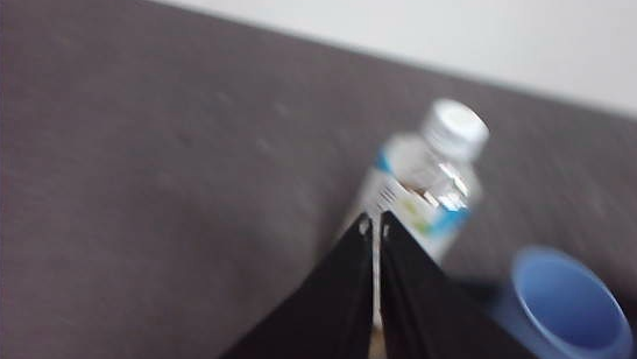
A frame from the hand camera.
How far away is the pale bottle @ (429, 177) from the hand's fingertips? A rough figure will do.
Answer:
The pale bottle @ (429, 177) is 19 centimetres away.
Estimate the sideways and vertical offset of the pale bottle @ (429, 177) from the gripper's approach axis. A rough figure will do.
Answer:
It's 3 centimetres right and 8 centimetres down in the gripper's frame.
